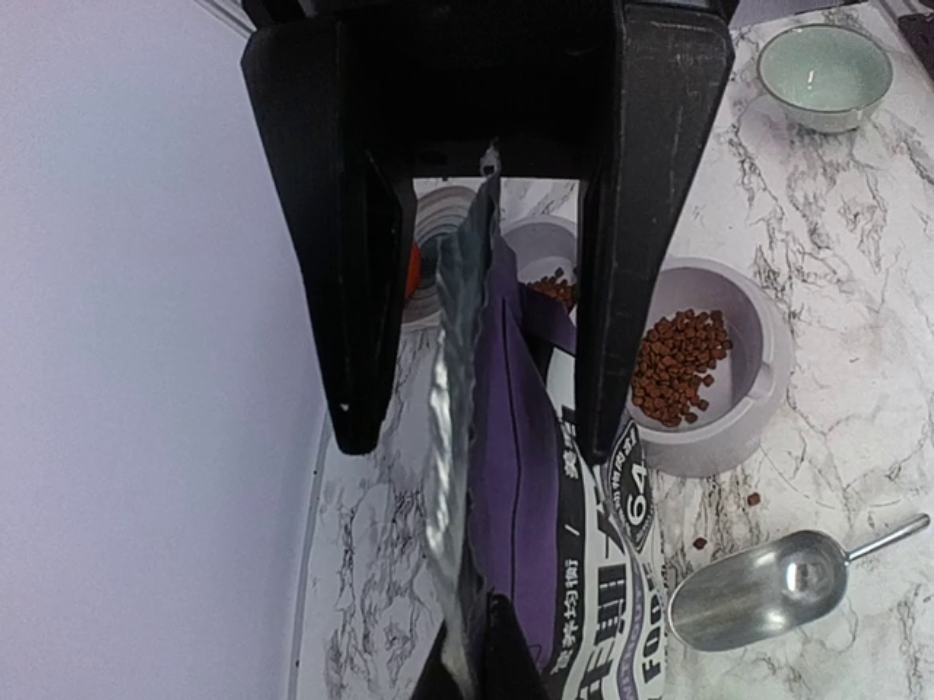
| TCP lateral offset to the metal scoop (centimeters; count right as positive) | +18.0 |
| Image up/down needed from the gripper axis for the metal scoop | down |
